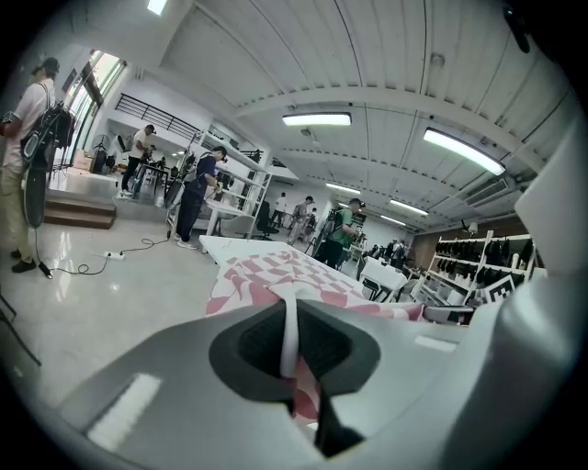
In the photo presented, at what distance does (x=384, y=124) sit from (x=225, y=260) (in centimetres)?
278.8

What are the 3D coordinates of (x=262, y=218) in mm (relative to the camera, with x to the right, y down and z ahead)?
(-768, -396, 3786)

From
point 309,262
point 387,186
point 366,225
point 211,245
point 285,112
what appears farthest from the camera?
point 366,225

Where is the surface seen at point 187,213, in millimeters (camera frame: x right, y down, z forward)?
(-1488, -275, 1748)

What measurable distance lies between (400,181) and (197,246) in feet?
15.99

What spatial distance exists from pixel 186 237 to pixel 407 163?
14.489ft

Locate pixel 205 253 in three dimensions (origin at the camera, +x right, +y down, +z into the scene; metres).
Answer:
(-1.322, 0.339, 1.960)

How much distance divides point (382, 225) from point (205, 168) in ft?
19.11

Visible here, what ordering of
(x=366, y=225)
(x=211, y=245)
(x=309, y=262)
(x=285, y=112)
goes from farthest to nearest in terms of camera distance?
(x=366, y=225) → (x=285, y=112) → (x=309, y=262) → (x=211, y=245)

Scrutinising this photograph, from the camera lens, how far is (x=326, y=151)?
3.36 m

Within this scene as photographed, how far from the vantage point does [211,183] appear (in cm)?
172.7

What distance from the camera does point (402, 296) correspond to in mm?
3387

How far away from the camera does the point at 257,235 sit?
4.02 metres

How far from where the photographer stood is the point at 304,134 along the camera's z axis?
226.4cm

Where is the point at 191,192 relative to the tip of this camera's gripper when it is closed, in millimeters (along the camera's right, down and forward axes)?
(-1381, -613, 1550)

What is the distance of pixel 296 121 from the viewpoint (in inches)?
77.27

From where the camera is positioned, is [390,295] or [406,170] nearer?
[390,295]

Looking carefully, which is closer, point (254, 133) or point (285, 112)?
point (285, 112)

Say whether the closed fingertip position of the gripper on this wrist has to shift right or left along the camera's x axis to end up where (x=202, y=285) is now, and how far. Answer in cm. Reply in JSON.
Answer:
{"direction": "left", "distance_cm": 96.3}

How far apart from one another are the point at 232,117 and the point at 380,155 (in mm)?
3421

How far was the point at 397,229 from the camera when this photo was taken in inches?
183.76

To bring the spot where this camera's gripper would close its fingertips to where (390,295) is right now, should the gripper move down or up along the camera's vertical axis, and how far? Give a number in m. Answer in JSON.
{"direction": "down", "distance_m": 0.885}

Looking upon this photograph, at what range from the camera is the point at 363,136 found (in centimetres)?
216.3

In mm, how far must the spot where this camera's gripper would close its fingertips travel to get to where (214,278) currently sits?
1764

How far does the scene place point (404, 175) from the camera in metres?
2.61

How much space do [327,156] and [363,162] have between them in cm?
97.2

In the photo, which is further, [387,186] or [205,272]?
[387,186]
